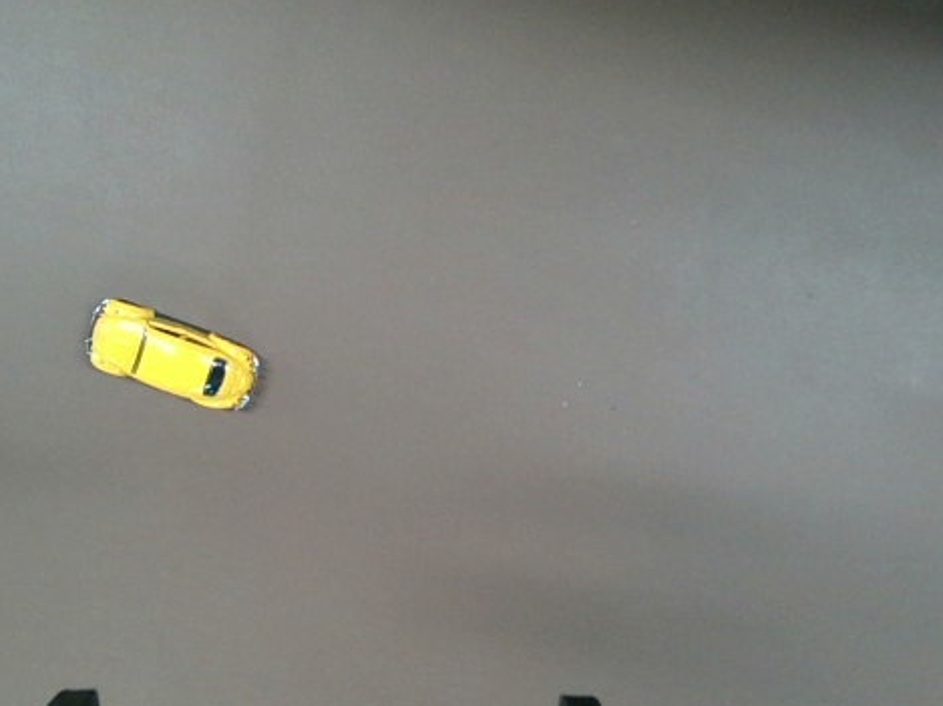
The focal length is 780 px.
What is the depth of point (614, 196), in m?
0.51
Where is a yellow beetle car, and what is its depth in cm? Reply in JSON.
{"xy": [143, 344], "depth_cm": 49.0}
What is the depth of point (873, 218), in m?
0.52
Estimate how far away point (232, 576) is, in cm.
55.0
